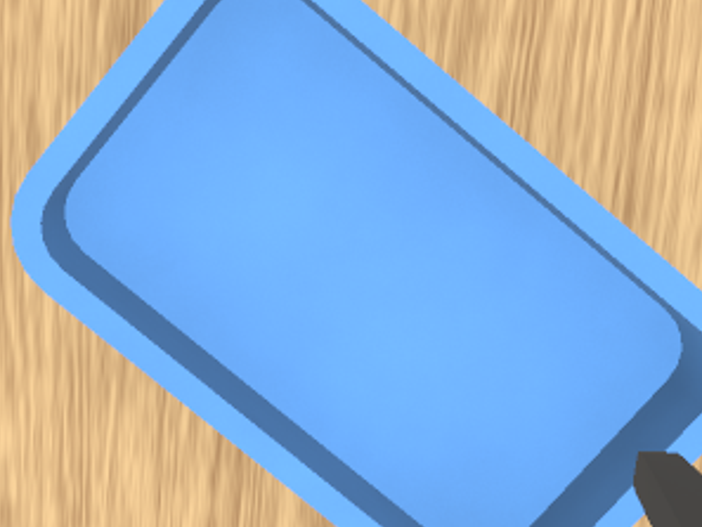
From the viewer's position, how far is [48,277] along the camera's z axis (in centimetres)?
23.3

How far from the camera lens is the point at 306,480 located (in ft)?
0.808

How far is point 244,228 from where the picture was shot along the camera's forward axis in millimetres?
258

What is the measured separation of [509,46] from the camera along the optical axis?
0.256 meters

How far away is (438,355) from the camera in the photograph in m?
0.267

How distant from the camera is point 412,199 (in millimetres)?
259

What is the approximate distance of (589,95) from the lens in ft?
0.851

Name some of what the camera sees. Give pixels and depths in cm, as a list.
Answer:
- tray (374,287): 26.3 cm

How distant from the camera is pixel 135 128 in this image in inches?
9.89

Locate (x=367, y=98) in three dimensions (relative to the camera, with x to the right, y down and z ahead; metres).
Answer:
(0.004, -0.044, 0.253)
